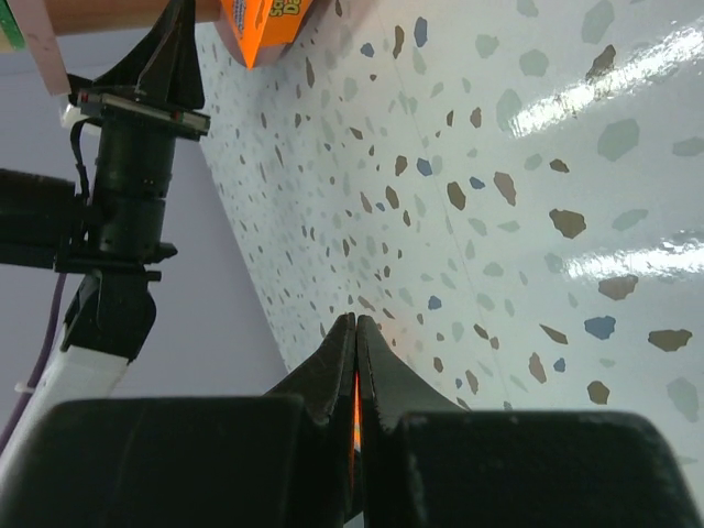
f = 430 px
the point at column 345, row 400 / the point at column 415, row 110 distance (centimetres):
24.1
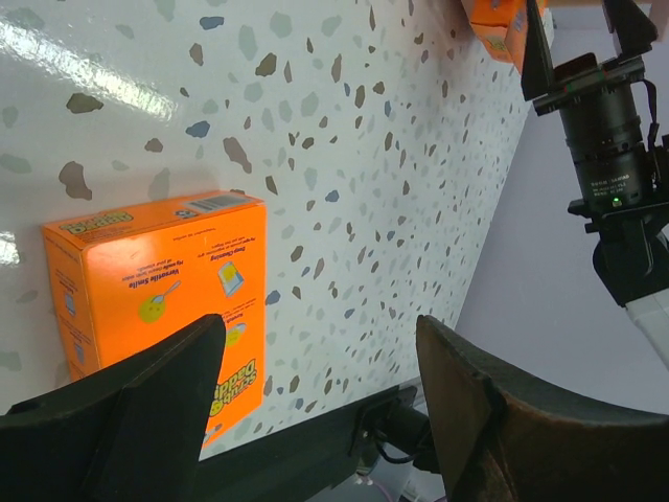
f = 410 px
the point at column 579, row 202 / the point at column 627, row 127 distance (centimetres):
8.0
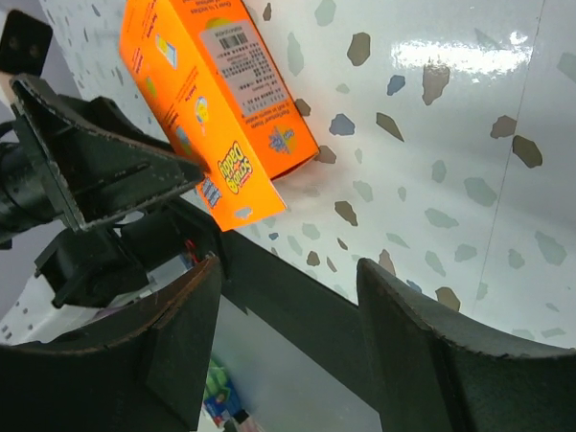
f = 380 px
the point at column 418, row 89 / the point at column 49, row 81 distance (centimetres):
60.1
